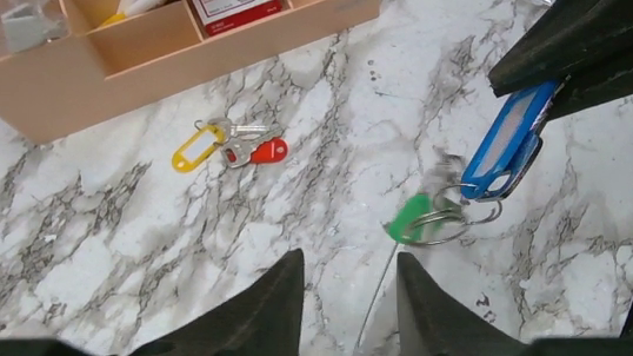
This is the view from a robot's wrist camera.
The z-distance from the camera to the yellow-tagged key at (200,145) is 37.8 cm.
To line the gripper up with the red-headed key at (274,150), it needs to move 7.2 cm to the left.
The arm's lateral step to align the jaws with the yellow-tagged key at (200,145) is 13.3 cm to the left.
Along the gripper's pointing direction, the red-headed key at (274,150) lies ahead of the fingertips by 19.5 cm.
